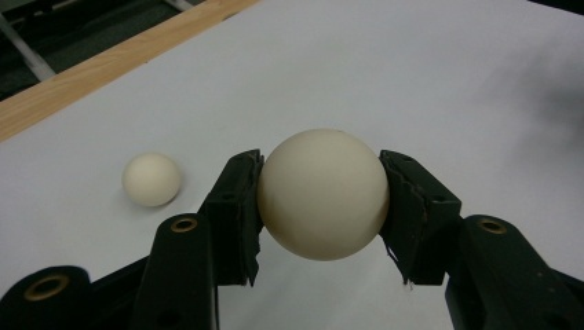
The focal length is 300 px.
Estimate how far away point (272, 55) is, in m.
0.34
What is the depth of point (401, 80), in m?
0.31
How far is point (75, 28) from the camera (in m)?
1.53
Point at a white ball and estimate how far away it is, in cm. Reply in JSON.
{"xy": [150, 178], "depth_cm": 20.6}
